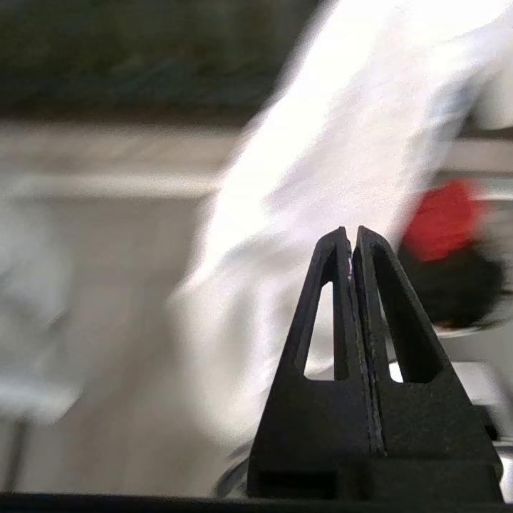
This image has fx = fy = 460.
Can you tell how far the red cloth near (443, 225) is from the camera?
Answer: Roughly 40.5 inches from the viewpoint.
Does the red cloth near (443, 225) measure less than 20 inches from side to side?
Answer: yep
